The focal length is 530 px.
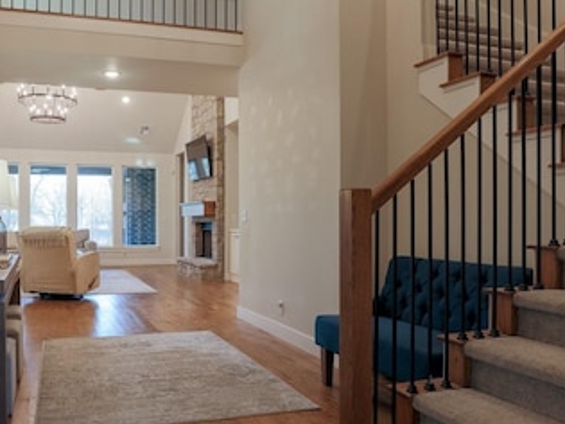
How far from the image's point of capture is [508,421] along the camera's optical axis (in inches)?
76.5

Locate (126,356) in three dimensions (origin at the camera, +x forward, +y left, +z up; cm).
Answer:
(395, 121, -111)

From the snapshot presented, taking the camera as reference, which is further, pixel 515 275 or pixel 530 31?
pixel 530 31

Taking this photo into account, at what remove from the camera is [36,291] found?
662 cm

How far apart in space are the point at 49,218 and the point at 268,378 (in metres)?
9.08

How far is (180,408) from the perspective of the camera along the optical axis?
9.65ft

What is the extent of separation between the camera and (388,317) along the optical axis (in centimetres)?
355

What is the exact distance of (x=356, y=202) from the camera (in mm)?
2136

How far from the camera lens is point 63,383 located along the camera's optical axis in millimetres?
3269

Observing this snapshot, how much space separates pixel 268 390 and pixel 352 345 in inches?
54.2

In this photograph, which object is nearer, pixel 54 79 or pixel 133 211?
pixel 54 79

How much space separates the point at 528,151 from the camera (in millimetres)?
3063

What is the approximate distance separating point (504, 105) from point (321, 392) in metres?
2.00

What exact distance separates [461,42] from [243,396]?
3.21 m

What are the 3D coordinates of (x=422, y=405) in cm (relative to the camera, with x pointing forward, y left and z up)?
(217, -53, -75)

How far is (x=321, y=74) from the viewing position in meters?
4.18

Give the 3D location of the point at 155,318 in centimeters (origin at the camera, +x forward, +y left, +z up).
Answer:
(555, 138, -114)

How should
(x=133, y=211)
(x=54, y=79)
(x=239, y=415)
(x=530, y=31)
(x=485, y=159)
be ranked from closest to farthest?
1. (x=239, y=415)
2. (x=485, y=159)
3. (x=530, y=31)
4. (x=54, y=79)
5. (x=133, y=211)

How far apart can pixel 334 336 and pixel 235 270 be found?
5.74 meters

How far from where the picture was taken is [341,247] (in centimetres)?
216

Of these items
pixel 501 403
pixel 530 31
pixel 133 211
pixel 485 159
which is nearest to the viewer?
pixel 501 403

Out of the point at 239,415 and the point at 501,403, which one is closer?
the point at 501,403

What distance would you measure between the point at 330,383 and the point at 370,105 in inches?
78.5
